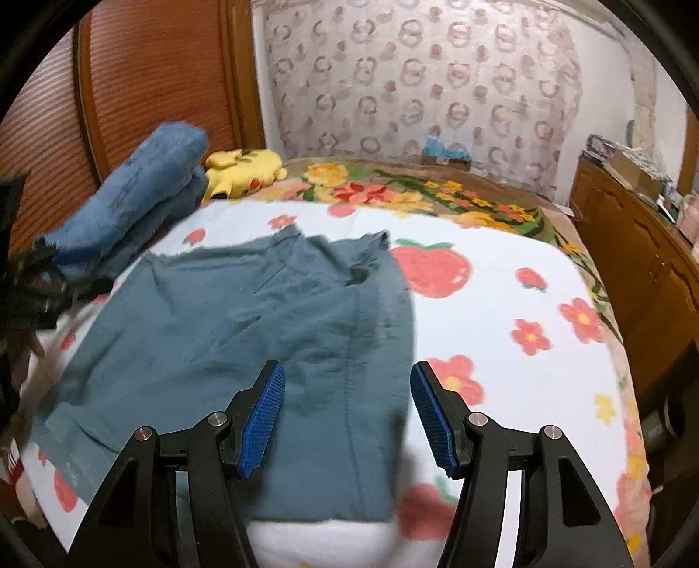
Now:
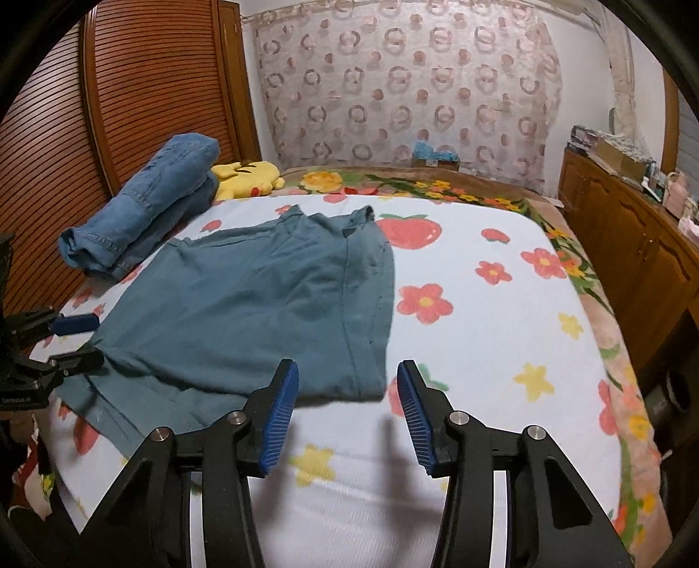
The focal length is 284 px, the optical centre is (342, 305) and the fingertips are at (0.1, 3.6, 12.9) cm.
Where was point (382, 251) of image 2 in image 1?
[399, 302]
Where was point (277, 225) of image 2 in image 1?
[268, 249]
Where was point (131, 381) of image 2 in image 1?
[100, 449]
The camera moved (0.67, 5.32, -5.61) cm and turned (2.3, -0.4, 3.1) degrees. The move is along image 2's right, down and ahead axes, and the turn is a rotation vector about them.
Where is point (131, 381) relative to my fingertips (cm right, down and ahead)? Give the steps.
Match in image 1: (100, 449)
Lens distortion: too large to triangulate
Depth ≈ 16.7 cm
Right of the camera ≈ -16.2 cm
Down from the camera ≈ 5.8 cm
From the fingertips = (right, down, depth) − fingertips = (-16.2, 5.8, 16.7) − (0.1, 3.6, 12.9) = (-16.3, 2.2, 3.8) cm
Is that point where the fingertips would close? no
